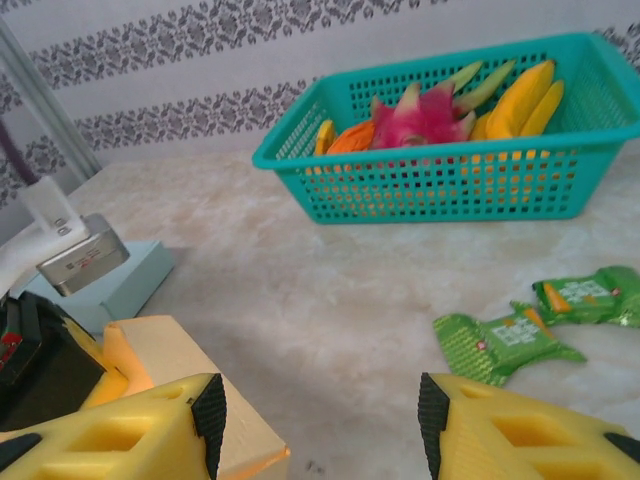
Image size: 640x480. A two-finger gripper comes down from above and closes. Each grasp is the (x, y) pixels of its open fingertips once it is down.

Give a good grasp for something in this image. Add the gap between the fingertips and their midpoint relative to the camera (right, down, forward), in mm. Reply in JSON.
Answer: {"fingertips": [[483, 309], [530, 388]], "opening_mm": 71, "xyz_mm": [135, 74, 285]}

